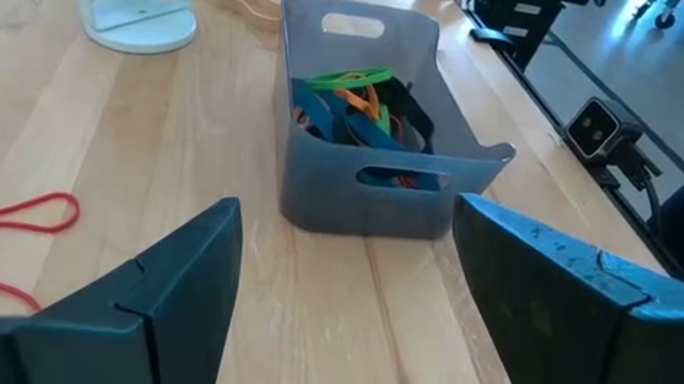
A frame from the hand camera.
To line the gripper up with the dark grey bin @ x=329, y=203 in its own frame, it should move 0.6 cm to the right and 8.9 cm down.
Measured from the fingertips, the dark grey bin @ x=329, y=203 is 18.6 cm away.
